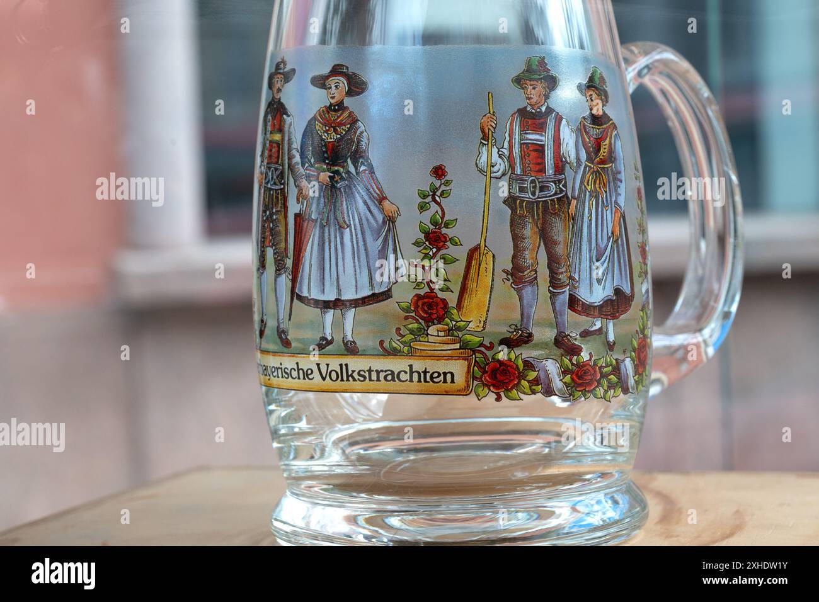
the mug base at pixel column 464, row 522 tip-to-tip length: 7.6 centimetres
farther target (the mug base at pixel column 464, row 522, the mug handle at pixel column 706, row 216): the mug handle
